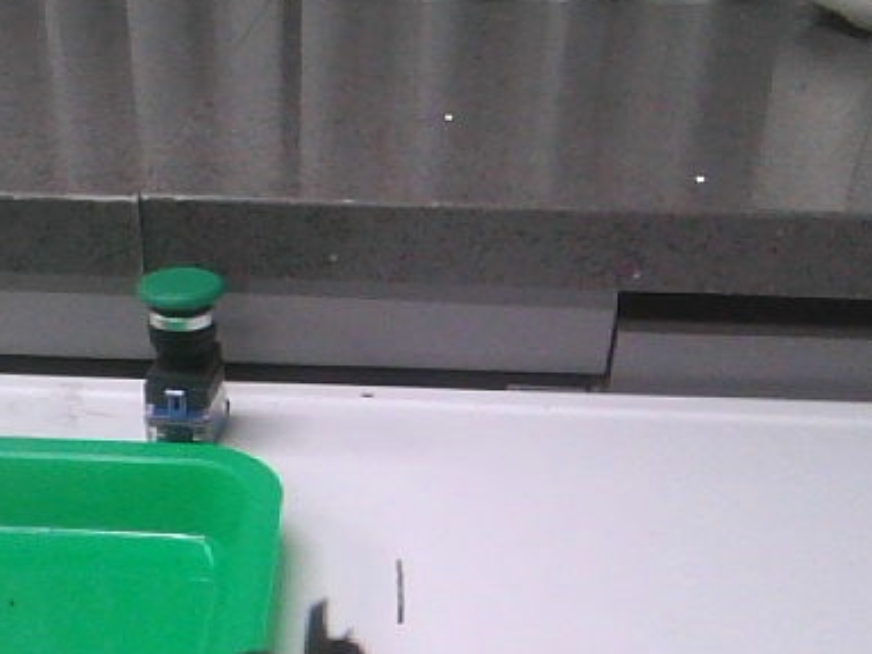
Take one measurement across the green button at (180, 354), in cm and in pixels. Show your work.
Actual size ≈ 3.0 cm
Edges: (153, 355), (221, 353)
Size in the image = √((221 − 153)² + (355 − 353)²) = 68 px
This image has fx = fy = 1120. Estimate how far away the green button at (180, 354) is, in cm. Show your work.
Depth = focal length × actual size / size in the image = 1120 × 3.0 / 68 = 49.4 cm
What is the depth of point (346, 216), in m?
0.512
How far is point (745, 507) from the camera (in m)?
0.464
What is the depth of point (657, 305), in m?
0.541
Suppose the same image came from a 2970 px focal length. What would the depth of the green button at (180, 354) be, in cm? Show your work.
Depth = focal length × actual size / size in the image = 2970 × 3.0 / 68 = 131.0 cm
